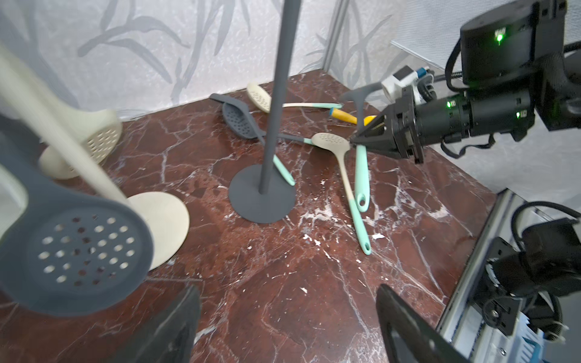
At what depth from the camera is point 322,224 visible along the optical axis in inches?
16.34

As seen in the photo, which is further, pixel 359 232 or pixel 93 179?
pixel 359 232

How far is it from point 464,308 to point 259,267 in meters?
0.374

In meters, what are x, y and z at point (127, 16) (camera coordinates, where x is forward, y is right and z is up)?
(0.405, -0.323, 0.306)

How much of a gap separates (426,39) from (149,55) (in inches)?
29.00

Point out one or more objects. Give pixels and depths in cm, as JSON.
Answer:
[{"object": "teal handle", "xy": [361, 175], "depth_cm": 31.8}]

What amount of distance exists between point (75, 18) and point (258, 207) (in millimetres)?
457

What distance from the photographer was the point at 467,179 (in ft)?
1.930

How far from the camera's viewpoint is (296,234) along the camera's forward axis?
1.286 ft

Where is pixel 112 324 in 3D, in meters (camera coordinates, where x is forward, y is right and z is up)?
(0.269, -0.235, -0.179)

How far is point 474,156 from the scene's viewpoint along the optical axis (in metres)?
0.619

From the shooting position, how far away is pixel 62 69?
0.392 m

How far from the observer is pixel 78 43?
384 millimetres

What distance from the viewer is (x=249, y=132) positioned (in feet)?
1.651

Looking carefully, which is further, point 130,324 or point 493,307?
point 493,307

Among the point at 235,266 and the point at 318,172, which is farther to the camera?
the point at 318,172

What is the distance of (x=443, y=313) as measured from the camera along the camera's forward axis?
0.354 metres

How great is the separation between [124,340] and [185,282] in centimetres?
8.7
